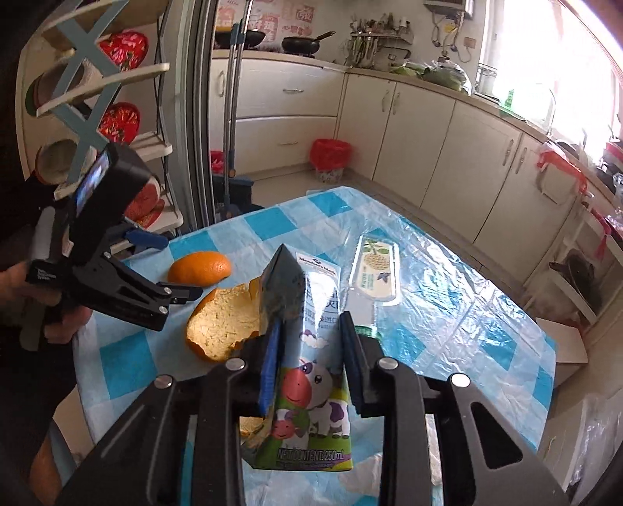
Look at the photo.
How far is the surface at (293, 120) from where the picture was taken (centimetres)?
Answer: Depth: 122.1cm.
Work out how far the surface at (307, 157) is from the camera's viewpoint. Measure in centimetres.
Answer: Around 148.3cm.
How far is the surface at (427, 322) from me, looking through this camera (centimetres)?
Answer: The surface at (427, 322) sits about 23.9cm away.
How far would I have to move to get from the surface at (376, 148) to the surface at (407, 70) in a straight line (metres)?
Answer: They're about 0.545m apart.
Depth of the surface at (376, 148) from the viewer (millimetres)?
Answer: Around 1310mm.
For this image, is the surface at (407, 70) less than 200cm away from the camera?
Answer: Yes
